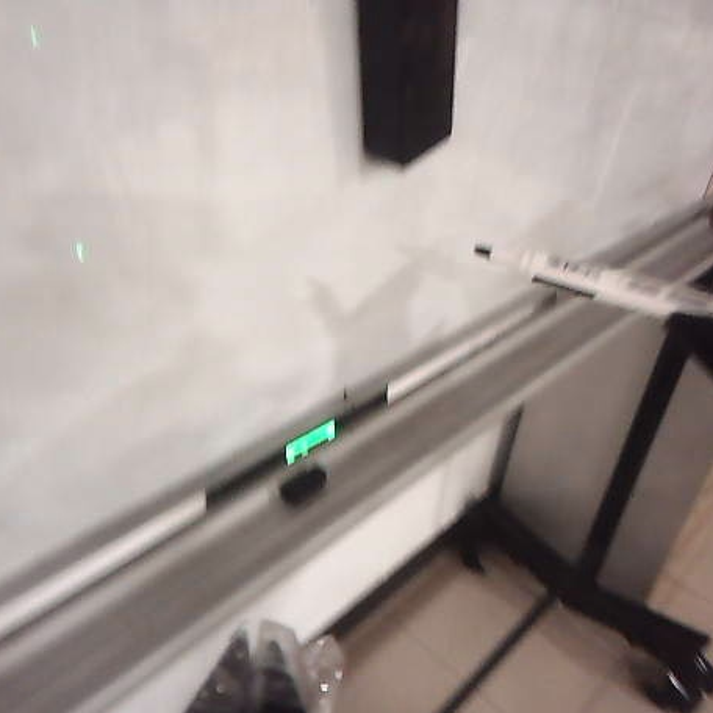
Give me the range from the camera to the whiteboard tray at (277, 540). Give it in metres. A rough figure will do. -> 0.45
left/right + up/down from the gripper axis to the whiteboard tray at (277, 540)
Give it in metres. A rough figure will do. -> left: 0.02, down: 0.23
